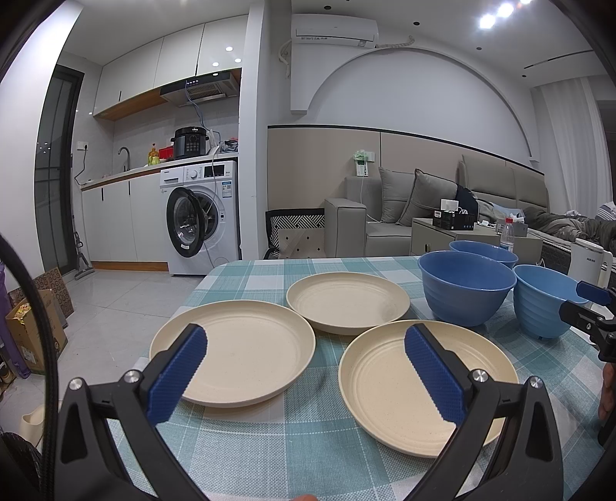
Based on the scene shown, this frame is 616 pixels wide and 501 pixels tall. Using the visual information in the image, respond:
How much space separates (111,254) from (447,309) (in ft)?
8.290

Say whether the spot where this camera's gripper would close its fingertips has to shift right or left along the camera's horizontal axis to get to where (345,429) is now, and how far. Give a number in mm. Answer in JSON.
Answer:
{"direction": "right", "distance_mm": 34}

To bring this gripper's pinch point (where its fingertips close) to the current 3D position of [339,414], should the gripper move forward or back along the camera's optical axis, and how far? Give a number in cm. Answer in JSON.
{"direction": "forward", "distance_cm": 4.7}

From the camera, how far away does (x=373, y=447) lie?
0.138 m

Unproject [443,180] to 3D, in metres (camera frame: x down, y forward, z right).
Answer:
(-0.570, 1.515, 1.046)

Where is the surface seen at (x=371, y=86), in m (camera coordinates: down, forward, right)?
(-1.644, 1.807, 0.638)

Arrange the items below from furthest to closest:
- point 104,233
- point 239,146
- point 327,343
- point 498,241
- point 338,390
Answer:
point 104,233 > point 239,146 > point 498,241 > point 327,343 > point 338,390

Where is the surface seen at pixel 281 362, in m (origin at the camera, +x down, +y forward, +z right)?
(0.121, 0.248, -0.028)

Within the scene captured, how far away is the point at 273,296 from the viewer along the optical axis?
0.421 metres

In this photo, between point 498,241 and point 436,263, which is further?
point 498,241

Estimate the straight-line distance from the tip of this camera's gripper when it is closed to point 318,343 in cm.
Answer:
17.4

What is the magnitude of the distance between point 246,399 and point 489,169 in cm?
286.6

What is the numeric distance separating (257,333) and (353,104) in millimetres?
2253

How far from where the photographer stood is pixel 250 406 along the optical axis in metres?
0.185

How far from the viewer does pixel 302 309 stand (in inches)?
14.39

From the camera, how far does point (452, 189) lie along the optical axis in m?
1.529

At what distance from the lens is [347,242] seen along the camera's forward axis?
4.639 feet

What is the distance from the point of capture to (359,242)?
4.643 feet

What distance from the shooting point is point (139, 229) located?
64.93 inches

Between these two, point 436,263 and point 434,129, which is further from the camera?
point 434,129

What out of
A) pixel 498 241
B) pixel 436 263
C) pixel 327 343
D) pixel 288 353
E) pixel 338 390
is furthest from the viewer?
pixel 498 241

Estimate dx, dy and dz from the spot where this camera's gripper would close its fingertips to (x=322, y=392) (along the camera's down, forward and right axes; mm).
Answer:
(100, 75, 16)

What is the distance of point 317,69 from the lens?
1.696m

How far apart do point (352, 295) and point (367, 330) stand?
0.144 m

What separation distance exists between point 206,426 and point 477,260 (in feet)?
1.499

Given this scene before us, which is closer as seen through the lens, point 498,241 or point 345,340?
point 345,340
